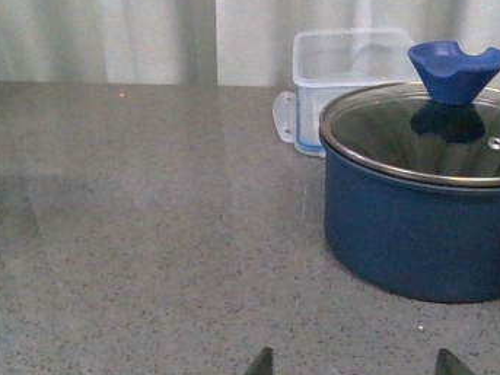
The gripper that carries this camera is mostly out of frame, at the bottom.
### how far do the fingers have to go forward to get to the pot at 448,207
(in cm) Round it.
Roughly 21 centimeters ahead of the tips.

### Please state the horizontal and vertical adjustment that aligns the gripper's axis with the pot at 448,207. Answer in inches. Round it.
It's 3 inches to the right and 3 inches down in the gripper's frame.

